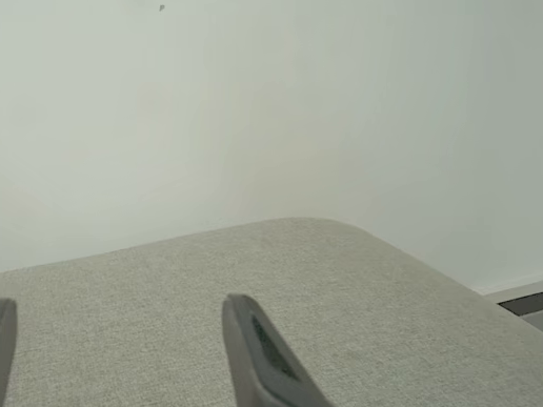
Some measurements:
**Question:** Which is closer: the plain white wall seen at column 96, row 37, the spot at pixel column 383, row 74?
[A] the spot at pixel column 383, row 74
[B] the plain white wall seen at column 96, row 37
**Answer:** [B] the plain white wall seen at column 96, row 37

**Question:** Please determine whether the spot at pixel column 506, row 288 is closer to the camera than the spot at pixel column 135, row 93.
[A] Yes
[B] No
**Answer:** [B] No

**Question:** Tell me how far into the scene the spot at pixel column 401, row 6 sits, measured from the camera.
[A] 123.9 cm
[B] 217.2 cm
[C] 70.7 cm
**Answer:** [C] 70.7 cm

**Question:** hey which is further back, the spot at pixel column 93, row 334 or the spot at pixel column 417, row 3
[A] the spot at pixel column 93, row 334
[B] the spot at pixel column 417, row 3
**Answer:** [B] the spot at pixel column 417, row 3

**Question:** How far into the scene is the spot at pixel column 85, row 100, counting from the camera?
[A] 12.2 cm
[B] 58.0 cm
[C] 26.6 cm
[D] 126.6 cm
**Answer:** [B] 58.0 cm

